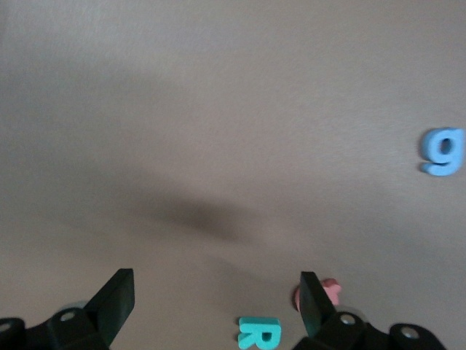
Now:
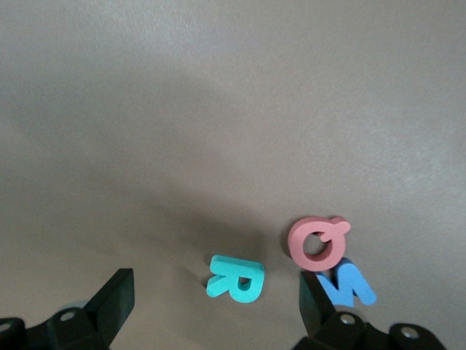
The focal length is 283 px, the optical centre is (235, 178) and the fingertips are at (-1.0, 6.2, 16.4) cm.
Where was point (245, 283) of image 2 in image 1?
[267, 336]
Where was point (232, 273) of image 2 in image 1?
[256, 330]
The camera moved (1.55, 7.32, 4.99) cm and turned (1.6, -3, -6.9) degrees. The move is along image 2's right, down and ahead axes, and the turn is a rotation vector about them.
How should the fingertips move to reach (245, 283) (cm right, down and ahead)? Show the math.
In image 1: (267, 336)
Lens distortion: small
Corrected for the turn = (267, 336) rotated by (-1.6, 3, 6.9) degrees = (263, 351)
Disparity in y = 351 - 283 = 68 px
Pixels from centre = 351 - 178 = 173 px
Depth = (focal length * move down - pixels from centre * move ahead) / disparity = (283 * 7.32 - 173 * 4.99) / 68 = (2071.56 - 863.27) / 68 = 1208.29 / 68 = 17.8 cm
Right of the camera = (x - centre x) * depth / focal length = (245 - 235) * 17.8 / 283 = 0.6 cm
Down from the camera = (y - centre y) * depth / focal length = (283 - 178) * 17.8 / 283 = 6.6 cm
Offset = (right, down, depth) - fingertips = (0.6, 6.6, 17.8) - (-1.0, 6.2, 16.4) = (1.6, 0.4, 1.4) cm
Would the fingertips close on that exact spot? maybe
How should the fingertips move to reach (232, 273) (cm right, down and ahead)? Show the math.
In image 1: (256, 330)
Lens distortion: small
Corrected for the turn = (256, 330) rotated by (-1.6, 3, 6.9) degrees = (252, 343)
Disparity in y = 343 - 273 = 70 px
Pixels from centre = 343 - 178 = 165 px
Depth = (focal length * move down - pixels from centre * move ahead) / disparity = (283 * 7.32 - 165 * 4.99) / 70 = (2071.56 - 823.35) / 70 = 1248.21 / 70 = 17.8 cm
Right of the camera = (x - centre x) * depth / focal length = (232 - 235) * 17.8 / 283 = -0.2 cm
Down from the camera = (y - centre y) * depth / focal length = (273 - 178) * 17.8 / 283 = 6.0 cm
Offset = (right, down, depth) - fingertips = (-0.2, 6.0, 17.8) - (-1.0, 6.2, 16.4) = (0.8, -0.2, 1.4) cm
Would the fingertips close on that exact spot? maybe
